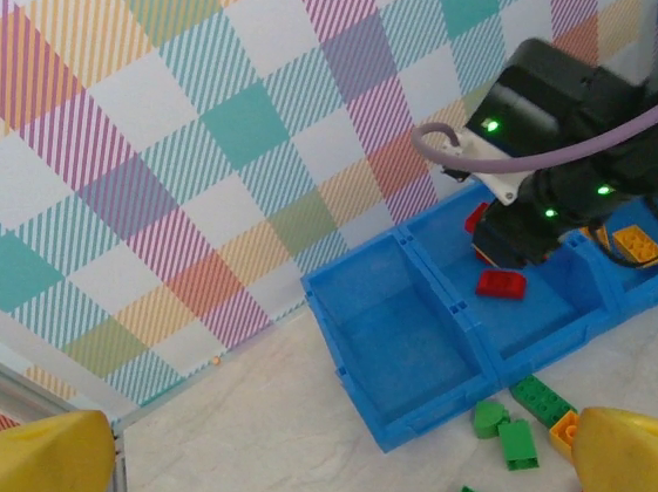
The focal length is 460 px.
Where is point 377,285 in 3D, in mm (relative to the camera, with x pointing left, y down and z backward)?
(-71, 58, -673)

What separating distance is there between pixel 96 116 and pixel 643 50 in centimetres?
88.0

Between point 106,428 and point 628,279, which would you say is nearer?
point 106,428

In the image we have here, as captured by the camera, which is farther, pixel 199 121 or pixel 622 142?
pixel 199 121

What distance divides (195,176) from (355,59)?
261 millimetres

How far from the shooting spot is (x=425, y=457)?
520 mm

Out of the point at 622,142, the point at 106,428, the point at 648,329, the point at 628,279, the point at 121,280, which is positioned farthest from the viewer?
the point at 121,280

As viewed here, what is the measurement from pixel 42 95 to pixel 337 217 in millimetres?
411

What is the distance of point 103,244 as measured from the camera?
60.6 cm

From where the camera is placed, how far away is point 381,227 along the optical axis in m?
0.777

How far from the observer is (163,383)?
0.764 meters

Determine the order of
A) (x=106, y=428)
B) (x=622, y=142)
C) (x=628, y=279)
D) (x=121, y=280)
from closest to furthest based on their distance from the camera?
(x=106, y=428) < (x=622, y=142) < (x=628, y=279) < (x=121, y=280)

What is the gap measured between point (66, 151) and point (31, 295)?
0.206m

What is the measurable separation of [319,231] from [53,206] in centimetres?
36.2

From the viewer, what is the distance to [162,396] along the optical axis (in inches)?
30.16

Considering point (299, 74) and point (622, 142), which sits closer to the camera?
point (622, 142)

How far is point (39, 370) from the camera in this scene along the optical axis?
66.2cm

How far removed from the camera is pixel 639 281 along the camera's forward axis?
563mm

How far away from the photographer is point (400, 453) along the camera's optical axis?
1.749ft

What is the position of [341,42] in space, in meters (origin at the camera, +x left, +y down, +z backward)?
(-0.017, -0.260, -0.594)

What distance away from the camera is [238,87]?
1.877 feet

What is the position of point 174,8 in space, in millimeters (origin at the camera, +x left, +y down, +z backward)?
(166, -256, -504)

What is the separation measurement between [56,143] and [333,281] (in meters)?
0.376
